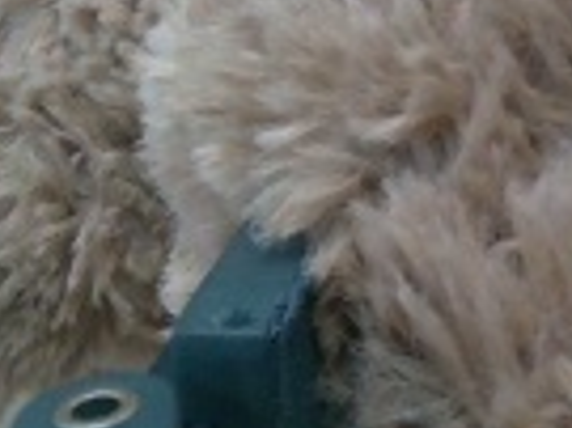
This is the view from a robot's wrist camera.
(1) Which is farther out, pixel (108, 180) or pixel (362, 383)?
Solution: Pixel (108, 180).
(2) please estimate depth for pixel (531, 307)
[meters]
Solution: 0.068 m.
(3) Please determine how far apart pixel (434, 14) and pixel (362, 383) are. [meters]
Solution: 0.031 m.
